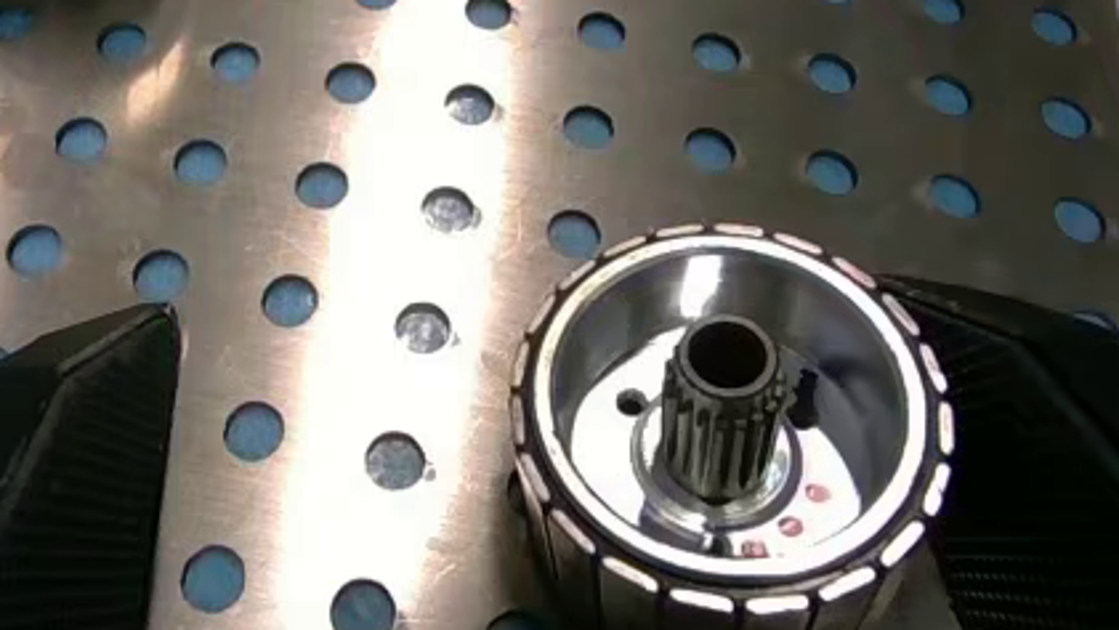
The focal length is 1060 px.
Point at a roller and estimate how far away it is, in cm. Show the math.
Location: (734, 455)
Endpoints: (519, 350), (918, 550)
Size in pixels = sqrt((918 - 519)^2 + (550 - 350)^2) = 446 px
Actual size: about 3.6 cm
Depth = focal length * actual size / size in pixels = 1060 * 3.6 / 446 = 8.6 cm
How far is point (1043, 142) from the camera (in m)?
0.134
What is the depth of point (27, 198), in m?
0.131
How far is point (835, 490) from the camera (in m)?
0.091
